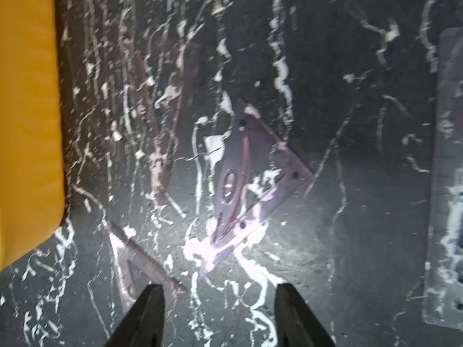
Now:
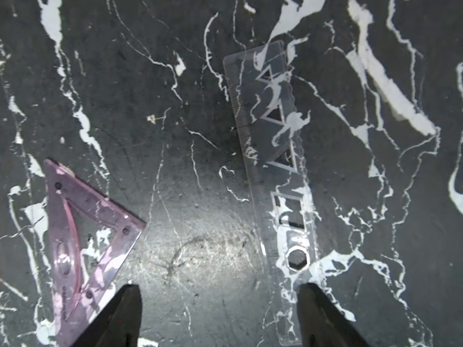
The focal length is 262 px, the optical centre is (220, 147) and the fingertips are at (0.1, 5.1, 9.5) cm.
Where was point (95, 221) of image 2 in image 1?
[267, 161]
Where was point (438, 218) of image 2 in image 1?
out of view
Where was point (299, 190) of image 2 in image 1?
out of view
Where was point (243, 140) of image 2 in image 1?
[440, 112]
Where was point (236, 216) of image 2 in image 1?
[411, 184]
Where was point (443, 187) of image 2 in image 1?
out of view
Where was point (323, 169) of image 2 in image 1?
out of view
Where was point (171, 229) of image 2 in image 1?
[339, 183]
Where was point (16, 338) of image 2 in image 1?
[165, 248]
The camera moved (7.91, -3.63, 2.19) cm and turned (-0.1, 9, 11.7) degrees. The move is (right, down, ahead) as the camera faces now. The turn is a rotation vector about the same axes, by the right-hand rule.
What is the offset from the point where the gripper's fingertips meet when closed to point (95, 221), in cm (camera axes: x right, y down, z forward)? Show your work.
In image 1: (267, 161)
Lens distortion: small
Corrected for the turn = (267, 161) rotated by (0.1, -9, -11.7) degrees = (227, 155)
Parallax in x = 227 − 95 = 132 px
Pixels from centre = 227 − 220 = 7 px
Depth = (focal length × move right − pixels from centre × move ahead) ÷ parallax = (262 × 7.91 − 7 × 2.19) ÷ 132 = (2072.42 − 15.33) ÷ 132 = 2057.09 ÷ 132 = 15.6 cm
Right of the camera ≈ -7.4 cm
Down from the camera ≈ 4.1 cm
Offset = (right, down, depth) − fingertips = (-7.4, 4.1, 15.6) − (0.1, 5.1, 9.5) = (-7.5, -1.0, 6.1) cm
Is that point where the fingertips would close? no
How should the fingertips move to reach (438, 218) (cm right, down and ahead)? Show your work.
In image 1: out of view, so can't triangulate
Depth ≈ 13.6 cm
Right of the camera ≈ 11.4 cm
Down from the camera ≈ 3.5 cm
Offset = (right, down, depth) − fingertips = (11.4, 3.5, 13.6) − (0.1, 5.1, 9.5) = (11.3, -1.6, 4.1) cm
Is that point where the fingertips would close? no
